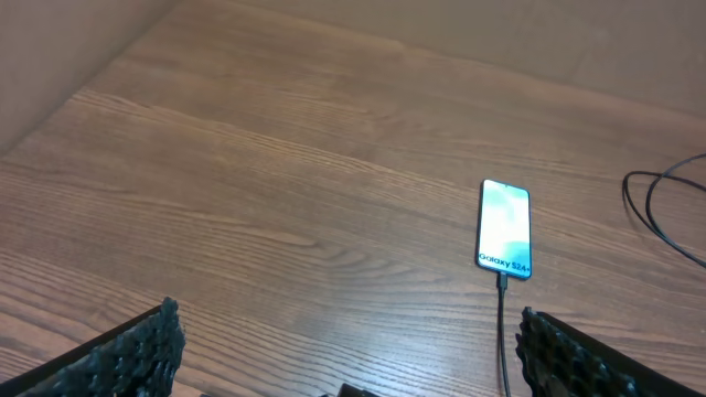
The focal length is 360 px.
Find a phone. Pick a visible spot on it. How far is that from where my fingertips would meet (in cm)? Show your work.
Where the fingertips would meet: pixel (350, 326), depth ≈ 9.5 cm
Phone: pixel (503, 244), depth ≈ 50.7 cm
Ahead = object depth − fingertip depth = 50.7 − 9.5 = 41.2 cm
Right of the fingertips ≈ 21.3 cm
Down from the fingertips ≈ 3.0 cm
Straight-line distance = √(ahead² + right² + down²) = √(41.2² + 21.3² + 3.0²) = 46.5 cm
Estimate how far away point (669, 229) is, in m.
0.569
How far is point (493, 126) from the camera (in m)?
0.664
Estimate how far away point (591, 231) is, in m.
0.550
